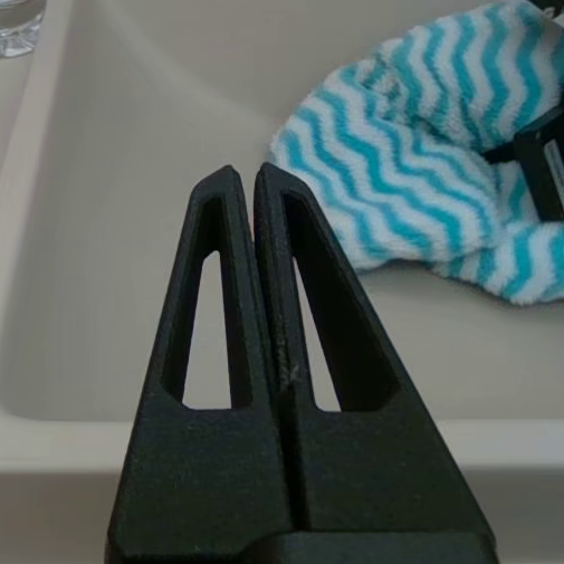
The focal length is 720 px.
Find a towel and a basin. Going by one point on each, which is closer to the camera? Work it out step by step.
Towel: pixel (416, 147), depth: about 37.2 cm
Basin: pixel (161, 91), depth: about 45.8 cm
Compare the depths: 37.2 < 45.8
Closer: towel
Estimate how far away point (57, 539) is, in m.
0.206
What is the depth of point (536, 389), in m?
0.354
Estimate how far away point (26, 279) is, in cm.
24.4
